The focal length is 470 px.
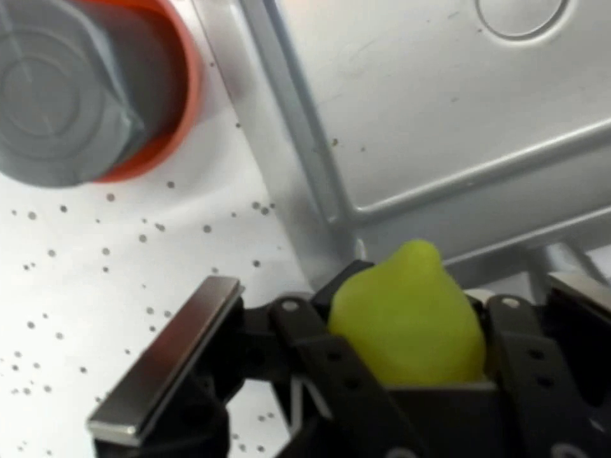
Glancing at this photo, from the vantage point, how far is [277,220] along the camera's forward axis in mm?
176

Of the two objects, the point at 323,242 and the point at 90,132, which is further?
the point at 323,242

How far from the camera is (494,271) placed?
0.611 feet

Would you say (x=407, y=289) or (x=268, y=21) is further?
(x=268, y=21)

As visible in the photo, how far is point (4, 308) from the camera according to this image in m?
0.19

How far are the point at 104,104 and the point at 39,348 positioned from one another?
5.60 inches

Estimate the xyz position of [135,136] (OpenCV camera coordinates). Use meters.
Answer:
(-0.039, -0.021, 0.107)

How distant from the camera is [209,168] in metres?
0.17

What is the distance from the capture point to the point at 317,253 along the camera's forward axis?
177 millimetres

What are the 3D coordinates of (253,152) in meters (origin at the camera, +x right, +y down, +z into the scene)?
(-0.019, -0.027, 0.166)

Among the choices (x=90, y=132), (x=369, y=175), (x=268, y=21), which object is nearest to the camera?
(x=90, y=132)

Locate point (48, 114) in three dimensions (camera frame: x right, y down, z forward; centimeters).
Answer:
(-5.7, -2.5, 10.3)

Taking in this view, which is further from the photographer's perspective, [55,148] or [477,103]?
[477,103]

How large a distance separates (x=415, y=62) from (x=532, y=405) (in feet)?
0.55

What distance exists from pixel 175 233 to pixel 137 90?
8.3 centimetres

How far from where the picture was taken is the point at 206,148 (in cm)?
17.0

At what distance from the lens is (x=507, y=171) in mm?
217

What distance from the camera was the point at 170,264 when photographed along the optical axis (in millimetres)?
184

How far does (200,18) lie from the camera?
15.4cm

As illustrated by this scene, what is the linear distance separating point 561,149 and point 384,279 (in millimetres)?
137

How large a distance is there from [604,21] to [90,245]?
0.761 feet

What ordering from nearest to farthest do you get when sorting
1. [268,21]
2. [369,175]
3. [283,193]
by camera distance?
[283,193]
[268,21]
[369,175]
